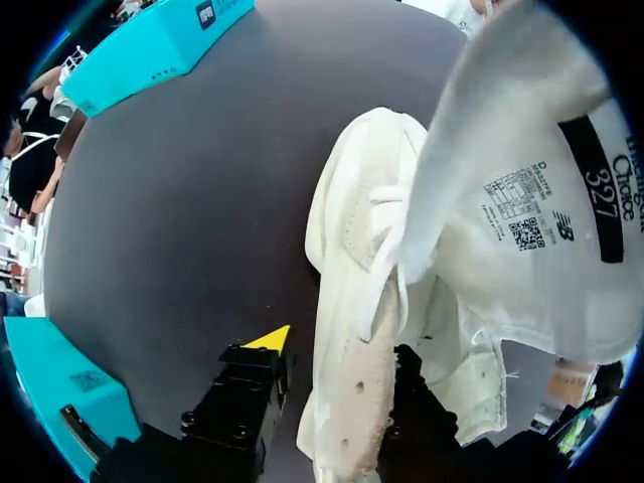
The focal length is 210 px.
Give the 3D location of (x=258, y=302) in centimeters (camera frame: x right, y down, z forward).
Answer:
(-4.5, 4.1, 14.7)

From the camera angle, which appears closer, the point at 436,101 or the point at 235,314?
the point at 235,314

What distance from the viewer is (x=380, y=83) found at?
191 mm

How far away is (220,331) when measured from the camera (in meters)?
0.14

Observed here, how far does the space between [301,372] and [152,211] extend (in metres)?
0.19

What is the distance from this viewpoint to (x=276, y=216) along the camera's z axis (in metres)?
0.16

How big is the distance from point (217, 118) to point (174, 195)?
9.1 cm

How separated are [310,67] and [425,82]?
156 mm

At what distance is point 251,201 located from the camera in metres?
0.16

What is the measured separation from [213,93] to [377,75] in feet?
0.65

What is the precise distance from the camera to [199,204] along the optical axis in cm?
15.6

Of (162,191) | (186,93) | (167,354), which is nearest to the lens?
(167,354)

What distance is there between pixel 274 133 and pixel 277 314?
0.502 feet

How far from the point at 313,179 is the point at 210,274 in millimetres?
110

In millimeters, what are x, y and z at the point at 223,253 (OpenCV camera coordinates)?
(-74, 5, 151)

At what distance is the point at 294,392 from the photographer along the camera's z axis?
0.450 ft

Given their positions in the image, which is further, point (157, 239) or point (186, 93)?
point (186, 93)

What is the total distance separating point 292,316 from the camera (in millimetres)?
147

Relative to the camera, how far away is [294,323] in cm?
14.6

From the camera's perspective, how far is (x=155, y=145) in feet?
0.53

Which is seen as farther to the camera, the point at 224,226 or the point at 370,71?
the point at 370,71

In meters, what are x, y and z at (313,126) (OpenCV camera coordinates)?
(-0.006, -0.110, 0.173)

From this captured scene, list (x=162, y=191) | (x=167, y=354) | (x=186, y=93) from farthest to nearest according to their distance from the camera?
1. (x=186, y=93)
2. (x=162, y=191)
3. (x=167, y=354)
